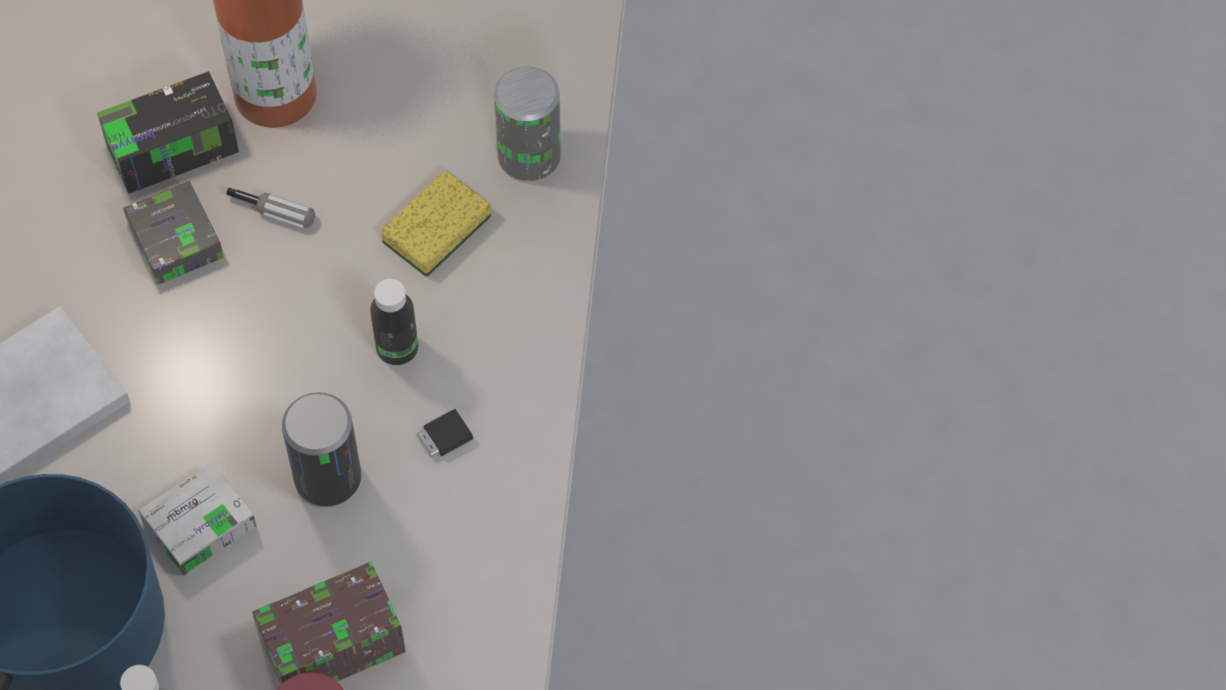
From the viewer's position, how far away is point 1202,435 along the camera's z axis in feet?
11.873

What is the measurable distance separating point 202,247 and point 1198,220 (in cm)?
166.8

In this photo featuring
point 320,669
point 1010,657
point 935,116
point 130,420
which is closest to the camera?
point 320,669

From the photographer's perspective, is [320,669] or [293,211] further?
[293,211]

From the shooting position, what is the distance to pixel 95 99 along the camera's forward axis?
2.805 m

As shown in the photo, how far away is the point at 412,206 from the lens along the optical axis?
2.715 metres

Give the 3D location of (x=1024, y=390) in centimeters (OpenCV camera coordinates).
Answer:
(56.6, 6.3, 365.0)

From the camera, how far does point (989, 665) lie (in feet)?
11.341

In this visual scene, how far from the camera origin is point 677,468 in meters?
3.590

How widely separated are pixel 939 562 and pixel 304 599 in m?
1.286

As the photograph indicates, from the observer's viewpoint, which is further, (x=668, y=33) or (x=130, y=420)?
(x=668, y=33)

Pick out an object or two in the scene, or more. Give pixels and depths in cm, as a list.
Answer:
- can [527,123]: 265.9 cm
- box [168,132]: 271.1 cm

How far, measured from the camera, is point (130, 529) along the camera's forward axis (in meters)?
2.495

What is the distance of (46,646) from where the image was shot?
98.61 inches

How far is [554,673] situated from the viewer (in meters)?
3.448

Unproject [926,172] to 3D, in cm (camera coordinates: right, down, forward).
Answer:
(45.2, -24.8, 381.8)

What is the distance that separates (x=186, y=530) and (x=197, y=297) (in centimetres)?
27.4

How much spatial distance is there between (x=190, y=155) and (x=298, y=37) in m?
0.174
